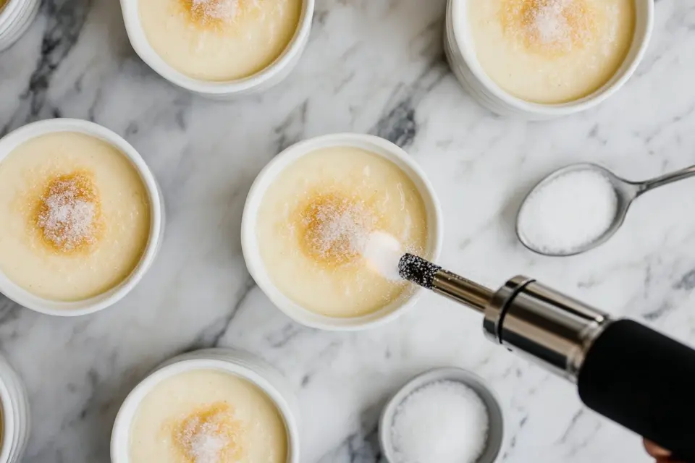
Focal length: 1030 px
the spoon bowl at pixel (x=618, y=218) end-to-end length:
64 millimetres
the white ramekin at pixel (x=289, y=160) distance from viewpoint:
452 millimetres
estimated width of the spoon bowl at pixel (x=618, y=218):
39 millimetres
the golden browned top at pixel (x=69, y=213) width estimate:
30 millimetres
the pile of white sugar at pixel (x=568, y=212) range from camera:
474 millimetres
